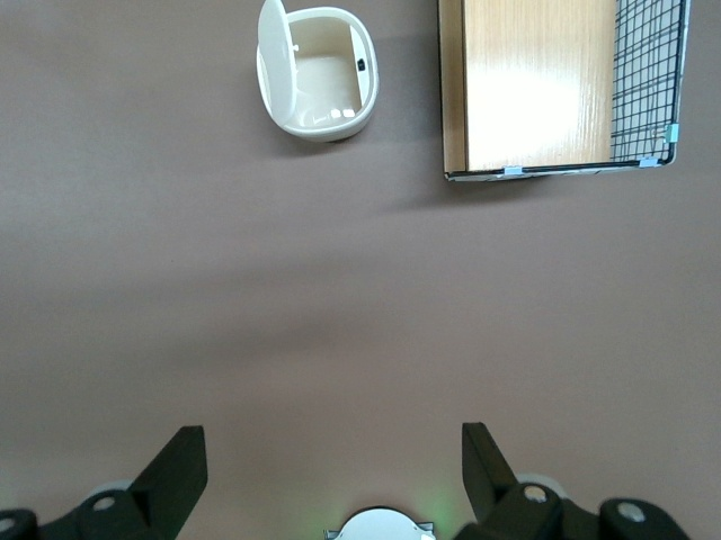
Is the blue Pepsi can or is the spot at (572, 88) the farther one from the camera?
Blue Pepsi can not found

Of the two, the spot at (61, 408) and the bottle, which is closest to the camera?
Bottle not visible

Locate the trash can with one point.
(319, 73)

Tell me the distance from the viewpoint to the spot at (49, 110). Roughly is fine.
~62 centimeters

